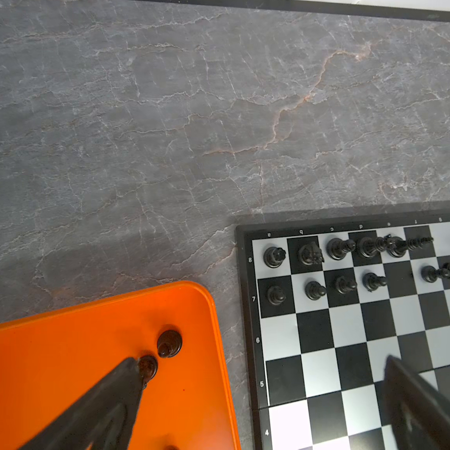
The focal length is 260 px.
1. Give the lateral move that would center the gripper on the orange tray located at <53, 367>.
left 0.160 metres
